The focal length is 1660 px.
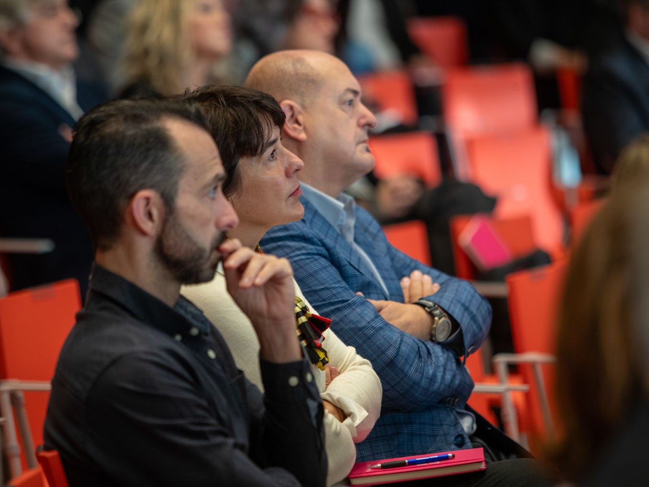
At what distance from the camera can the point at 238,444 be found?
2.85 metres

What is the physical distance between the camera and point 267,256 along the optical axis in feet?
9.84

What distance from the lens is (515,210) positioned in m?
9.53

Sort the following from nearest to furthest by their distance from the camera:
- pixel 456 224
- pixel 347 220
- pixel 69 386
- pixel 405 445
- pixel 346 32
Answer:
pixel 69 386, pixel 405 445, pixel 347 220, pixel 456 224, pixel 346 32

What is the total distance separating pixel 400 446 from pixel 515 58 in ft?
34.4

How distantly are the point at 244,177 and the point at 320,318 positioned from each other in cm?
41

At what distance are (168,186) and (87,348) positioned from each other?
1.05ft

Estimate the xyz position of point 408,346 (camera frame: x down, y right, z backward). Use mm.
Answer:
(239, 196, -3864)

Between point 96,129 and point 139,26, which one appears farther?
point 139,26

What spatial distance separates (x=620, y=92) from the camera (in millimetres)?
9193

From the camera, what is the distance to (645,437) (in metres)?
1.88

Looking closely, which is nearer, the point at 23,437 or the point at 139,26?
the point at 23,437

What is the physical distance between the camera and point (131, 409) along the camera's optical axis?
2.61 meters

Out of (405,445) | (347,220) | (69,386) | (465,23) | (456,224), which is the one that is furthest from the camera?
(465,23)

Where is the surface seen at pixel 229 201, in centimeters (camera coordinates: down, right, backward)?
(-9, -21, -367)

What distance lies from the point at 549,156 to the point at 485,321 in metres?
5.61

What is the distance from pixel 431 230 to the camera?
25.4 ft

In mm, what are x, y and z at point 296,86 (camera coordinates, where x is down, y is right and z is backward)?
(-429, -76, -4547)

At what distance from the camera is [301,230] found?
13.7ft

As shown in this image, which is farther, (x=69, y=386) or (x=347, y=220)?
(x=347, y=220)

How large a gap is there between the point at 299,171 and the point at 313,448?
167 cm

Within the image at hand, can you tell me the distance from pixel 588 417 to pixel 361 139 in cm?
258

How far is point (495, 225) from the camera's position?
682cm
